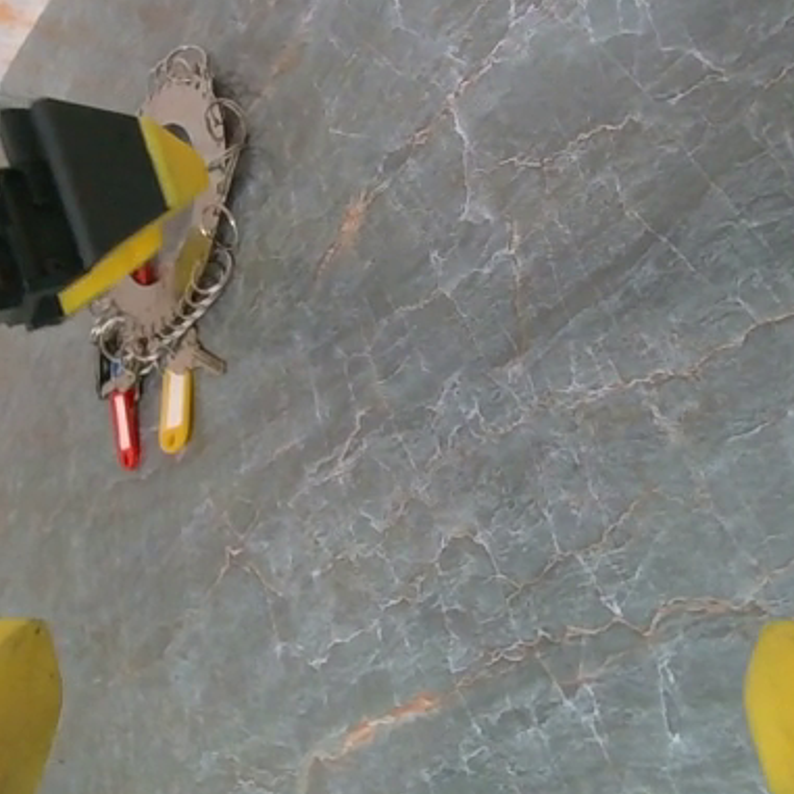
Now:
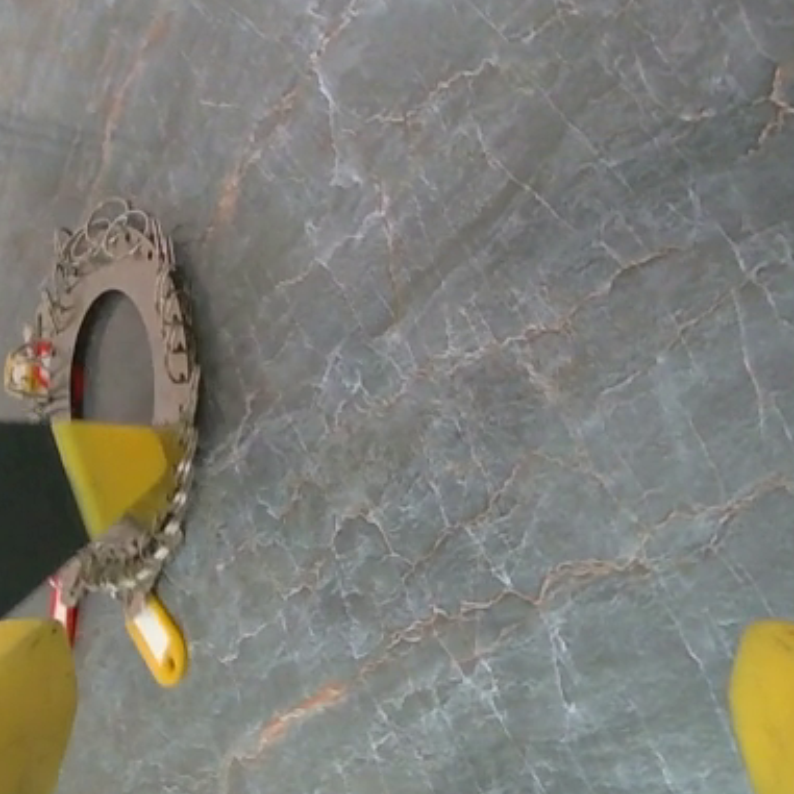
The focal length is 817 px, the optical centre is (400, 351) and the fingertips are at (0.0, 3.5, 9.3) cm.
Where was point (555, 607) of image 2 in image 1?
[665, 640]
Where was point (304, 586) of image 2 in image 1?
[403, 599]
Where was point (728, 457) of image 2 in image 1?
out of view
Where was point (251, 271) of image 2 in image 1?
[370, 295]
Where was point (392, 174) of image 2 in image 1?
[525, 214]
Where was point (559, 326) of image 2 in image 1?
[688, 372]
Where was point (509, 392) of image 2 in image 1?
[631, 431]
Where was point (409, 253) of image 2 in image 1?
[537, 290]
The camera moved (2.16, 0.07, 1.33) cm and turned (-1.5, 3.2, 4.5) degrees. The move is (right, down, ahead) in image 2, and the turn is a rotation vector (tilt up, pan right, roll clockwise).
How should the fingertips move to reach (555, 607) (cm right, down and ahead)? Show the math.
Same point in image 1: (665, 640)
Lens distortion: small
Without the rotation = (665, 640) rotated by (1.5, -3.2, -4.5) degrees = (634, 592)
Disparity in x = 634 - 555 = 79 px
Pixels from centre = 634 - 400 = 234 px
Depth = (focal length × move right - pixels from centre × move ahead) / disparity = (817 × 2.16 - 234 × 1.33) / 79 = (1764.72 - 311.22) / 79 = 1453.5 / 79 = 18.4 cm
Right of the camera = (x - centre x) × depth / focal length = (555 - 400) × 18.4 / 817 = 3.5 cm
Down from the camera = (y - centre y) × depth / focal length = (607 - 351) × 18.4 / 817 = 5.8 cm
Offset = (right, down, depth) - fingertips = (3.5, 5.8, 18.4) - (0.0, 3.5, 9.3) = (3.5, 2.3, 9.1) cm
Between the fingers? no
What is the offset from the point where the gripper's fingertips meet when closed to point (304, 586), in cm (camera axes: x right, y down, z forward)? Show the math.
Same point in image 1: (403, 599)
Lens distortion: small
Without the rotation = (403, 599) rotated by (1.5, -3.2, -4.5) degrees = (376, 577)
Disparity in x = 376 - 304 = 72 px
Pixels from centre = 376 - 400 = -24 px
Depth = (focal length × move right - pixels from centre × move ahead) / disparity = (817 × 2.16 - (-24) × 1.33) / 72 = (1764.72 - (-31.92)) / 72 = 1796.64 / 72 = 25.0 cm
Right of the camera = (x - centre x) × depth / focal length = (304 - 400) × 25.0 / 817 = -2.9 cm
Down from the camera = (y - centre y) × depth / focal length = (586 - 351) × 25.0 / 817 = 7.2 cm
Offset = (right, down, depth) - fingertips = (-2.9, 7.2, 25.0) - (0.0, 3.5, 9.3) = (-2.9, 3.7, 15.7) cm
Between the fingers? no
